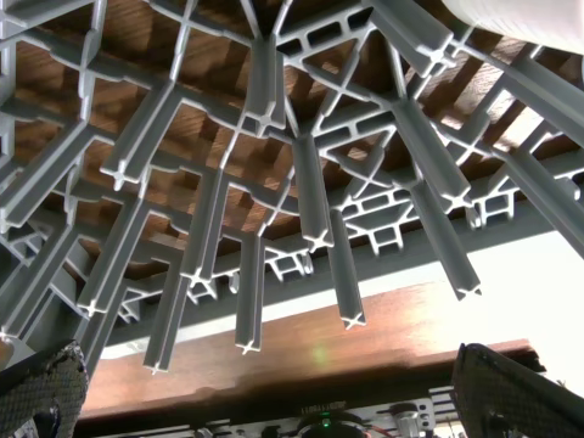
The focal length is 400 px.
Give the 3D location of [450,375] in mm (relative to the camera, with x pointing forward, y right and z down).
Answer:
(374, 147, 145)

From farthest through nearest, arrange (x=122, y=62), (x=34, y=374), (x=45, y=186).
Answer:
1. (x=122, y=62)
2. (x=45, y=186)
3. (x=34, y=374)

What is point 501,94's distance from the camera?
0.704 feet

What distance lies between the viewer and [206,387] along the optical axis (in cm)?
39.5

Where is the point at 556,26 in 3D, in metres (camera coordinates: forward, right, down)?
(0.106, 0.069, -0.050)

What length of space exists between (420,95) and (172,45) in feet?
0.430

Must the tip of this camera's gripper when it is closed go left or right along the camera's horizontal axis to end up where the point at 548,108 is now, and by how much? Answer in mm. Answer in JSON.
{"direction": "right", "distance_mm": 108}

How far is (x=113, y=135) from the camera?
0.206m

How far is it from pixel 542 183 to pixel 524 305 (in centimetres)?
16.8

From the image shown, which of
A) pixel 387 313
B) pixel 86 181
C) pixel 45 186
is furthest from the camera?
pixel 387 313

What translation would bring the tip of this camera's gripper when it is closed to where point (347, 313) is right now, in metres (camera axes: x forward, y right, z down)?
(0.087, 0.031, 0.008)

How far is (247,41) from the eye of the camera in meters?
0.177

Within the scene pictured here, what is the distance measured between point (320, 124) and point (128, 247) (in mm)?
120

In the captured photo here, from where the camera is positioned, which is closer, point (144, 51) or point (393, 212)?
point (144, 51)

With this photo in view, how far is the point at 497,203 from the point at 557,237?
4.1cm

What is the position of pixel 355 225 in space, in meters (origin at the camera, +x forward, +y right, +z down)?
(0.245, 0.039, 0.004)

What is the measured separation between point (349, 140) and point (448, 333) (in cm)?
22.4

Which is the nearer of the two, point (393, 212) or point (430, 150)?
point (430, 150)

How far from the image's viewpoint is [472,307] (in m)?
0.327

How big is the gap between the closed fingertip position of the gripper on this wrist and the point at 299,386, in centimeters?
33.0

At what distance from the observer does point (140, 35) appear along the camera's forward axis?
188 millimetres

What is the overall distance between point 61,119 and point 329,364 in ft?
0.981

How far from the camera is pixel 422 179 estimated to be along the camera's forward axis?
0.227 m

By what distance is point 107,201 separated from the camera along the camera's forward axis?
0.794ft

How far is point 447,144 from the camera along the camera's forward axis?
22.1 centimetres

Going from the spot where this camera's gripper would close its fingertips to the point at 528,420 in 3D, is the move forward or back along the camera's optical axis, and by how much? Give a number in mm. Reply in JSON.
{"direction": "back", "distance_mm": 22}
